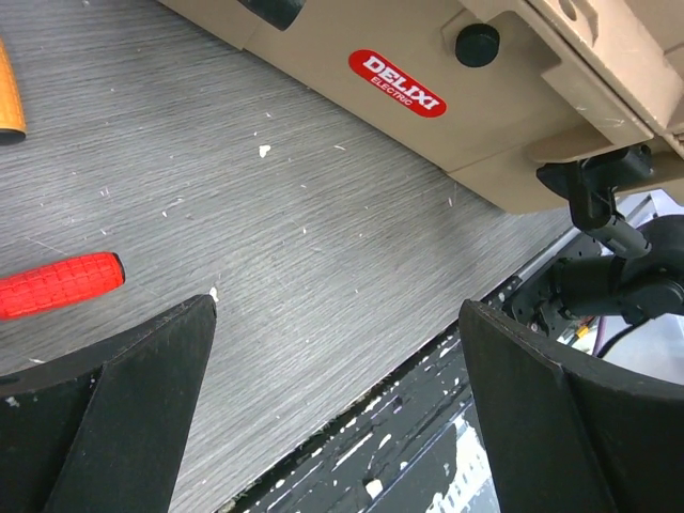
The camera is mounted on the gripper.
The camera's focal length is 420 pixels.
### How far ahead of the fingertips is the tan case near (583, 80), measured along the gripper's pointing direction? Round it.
5in

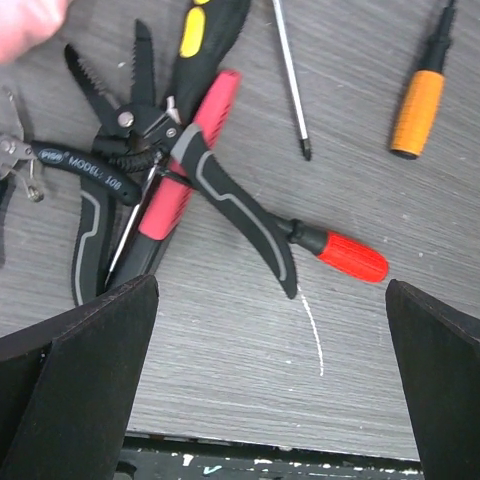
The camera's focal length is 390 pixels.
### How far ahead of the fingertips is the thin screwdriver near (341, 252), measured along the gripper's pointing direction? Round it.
3in

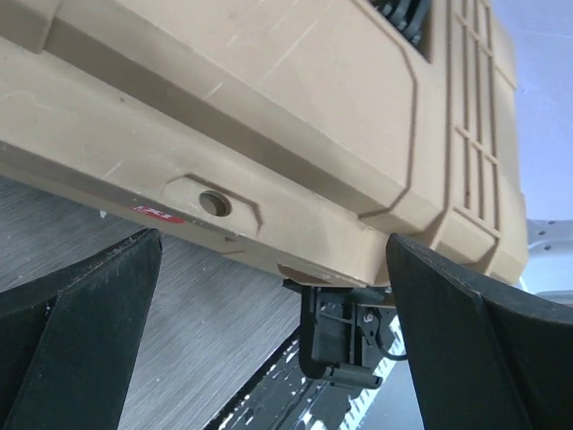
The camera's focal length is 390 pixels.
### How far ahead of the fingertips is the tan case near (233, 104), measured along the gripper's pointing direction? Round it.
1in

